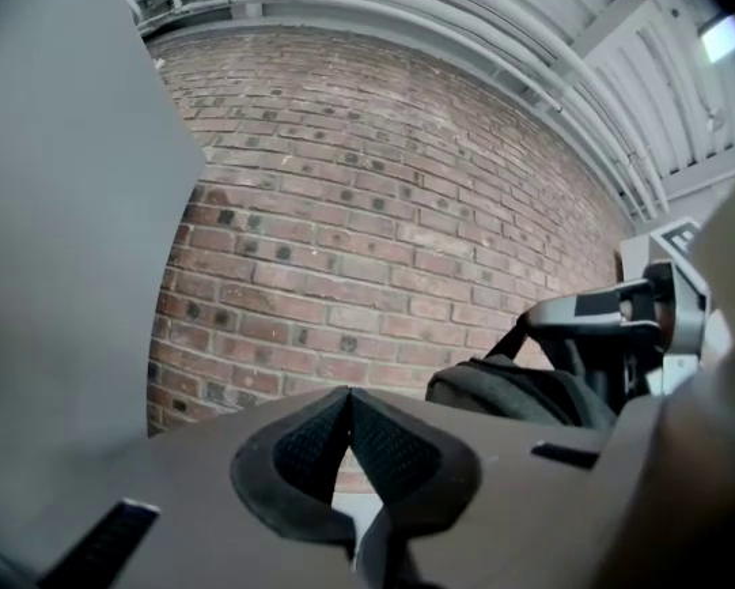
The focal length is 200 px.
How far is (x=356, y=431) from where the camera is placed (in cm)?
9.9

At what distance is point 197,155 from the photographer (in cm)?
30.2

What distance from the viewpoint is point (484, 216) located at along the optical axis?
1.920ft

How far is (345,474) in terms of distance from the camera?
43.1 centimetres

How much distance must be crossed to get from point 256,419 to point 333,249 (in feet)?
1.400

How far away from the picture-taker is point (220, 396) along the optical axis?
1.230 feet

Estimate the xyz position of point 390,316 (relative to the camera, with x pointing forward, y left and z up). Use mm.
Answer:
(485, -55, -51)

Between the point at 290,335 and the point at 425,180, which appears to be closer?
the point at 290,335

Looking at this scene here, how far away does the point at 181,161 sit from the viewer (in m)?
0.260

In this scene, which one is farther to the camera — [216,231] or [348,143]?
[348,143]

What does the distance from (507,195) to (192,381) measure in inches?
43.20

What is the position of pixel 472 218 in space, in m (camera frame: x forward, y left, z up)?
(0.571, -0.318, 0.225)

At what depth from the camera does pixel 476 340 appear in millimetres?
542

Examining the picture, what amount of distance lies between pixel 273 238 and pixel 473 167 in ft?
2.208

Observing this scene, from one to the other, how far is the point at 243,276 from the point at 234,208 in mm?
174

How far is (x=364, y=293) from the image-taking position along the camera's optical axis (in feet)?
1.552

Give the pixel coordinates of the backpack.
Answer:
(510,392)

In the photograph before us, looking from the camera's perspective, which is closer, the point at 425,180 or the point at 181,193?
the point at 181,193
